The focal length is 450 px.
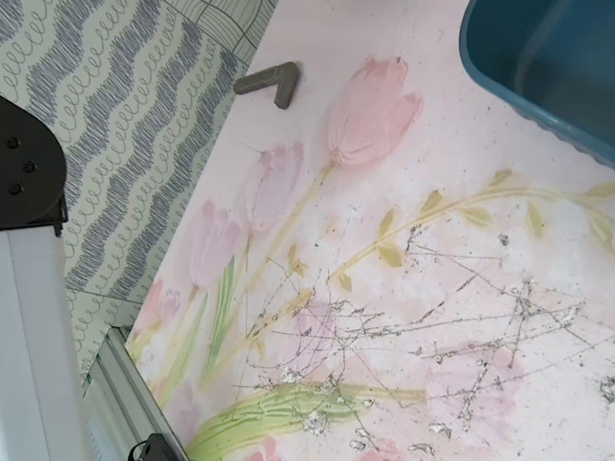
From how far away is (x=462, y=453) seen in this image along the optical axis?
10.68 inches

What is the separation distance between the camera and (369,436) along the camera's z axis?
0.33 meters

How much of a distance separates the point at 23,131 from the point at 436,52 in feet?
0.99

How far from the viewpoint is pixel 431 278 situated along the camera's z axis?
1.080 feet

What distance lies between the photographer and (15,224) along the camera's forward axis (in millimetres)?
286

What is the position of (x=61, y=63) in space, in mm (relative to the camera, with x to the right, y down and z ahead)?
(-260, -165, 568)

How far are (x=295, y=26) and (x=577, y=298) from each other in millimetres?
453

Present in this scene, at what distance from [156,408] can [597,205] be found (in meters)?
0.50

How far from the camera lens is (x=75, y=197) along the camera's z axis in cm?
61.5

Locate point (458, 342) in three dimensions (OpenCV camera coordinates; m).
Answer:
(0.106, 0.073, 0.297)

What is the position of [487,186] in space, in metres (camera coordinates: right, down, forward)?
(0.133, -0.030, 0.318)

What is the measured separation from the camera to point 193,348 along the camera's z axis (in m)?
0.53

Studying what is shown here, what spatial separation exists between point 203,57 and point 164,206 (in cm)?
19.2

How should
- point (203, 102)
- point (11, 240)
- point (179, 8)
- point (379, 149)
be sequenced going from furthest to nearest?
point (203, 102) → point (179, 8) → point (379, 149) → point (11, 240)

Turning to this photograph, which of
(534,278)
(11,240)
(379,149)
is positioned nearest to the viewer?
(534,278)

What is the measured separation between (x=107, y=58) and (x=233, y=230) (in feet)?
0.77

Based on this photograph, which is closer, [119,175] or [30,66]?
[30,66]

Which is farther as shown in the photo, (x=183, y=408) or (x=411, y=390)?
(x=183, y=408)

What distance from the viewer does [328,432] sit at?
0.36 metres

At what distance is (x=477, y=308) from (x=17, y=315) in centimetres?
29.0

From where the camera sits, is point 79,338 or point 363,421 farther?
point 79,338

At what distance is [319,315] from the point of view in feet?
1.32

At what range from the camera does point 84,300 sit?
66.1cm
